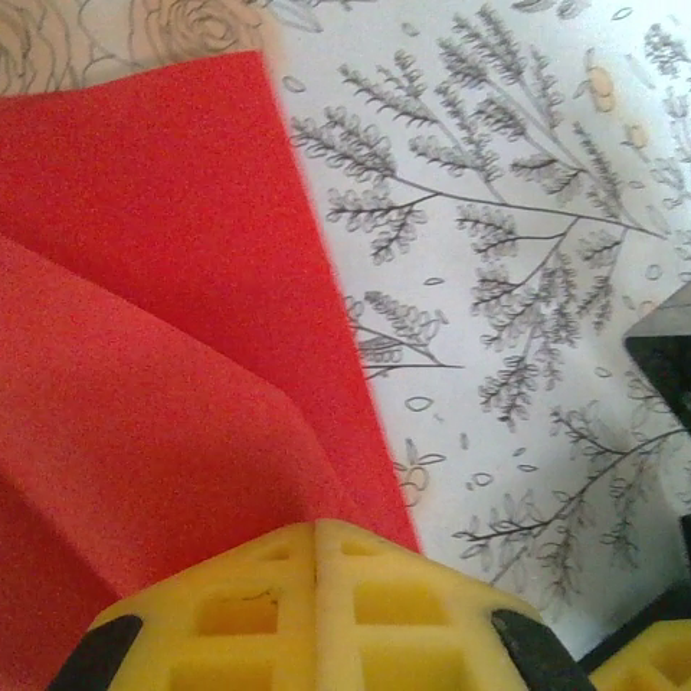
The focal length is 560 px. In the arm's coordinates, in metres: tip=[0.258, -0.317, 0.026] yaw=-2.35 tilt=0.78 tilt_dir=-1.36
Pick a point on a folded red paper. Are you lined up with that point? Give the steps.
Folded red paper: pixel (56, 360)
Going straight down, the gripper lands at: (297, 545)
Gap right in the image ≈ -0.042 m
Gap up in the image ≈ 0.031 m
Image right, in the arm's axes = (cos(yaw), sin(yaw)) = (cos(-2.35), sin(-2.35)) = (-0.703, -0.711)
Image up, in the arm's axes = (-sin(yaw), cos(yaw)) = (0.711, -0.703)
Move = gap right × image right + gap up × image up = -0.042 × (-0.703, -0.711) + 0.031 × (0.711, -0.703) = (0.052, 0.008) m
New position = tip + move = (0.258, -0.317) + (0.052, 0.008) = (0.310, -0.309) m
Length of the move = √(0.052² + 0.008²) = 0.053 m
Lined up (within 0.02 m)? 0.053 ≥ 0.02, so no
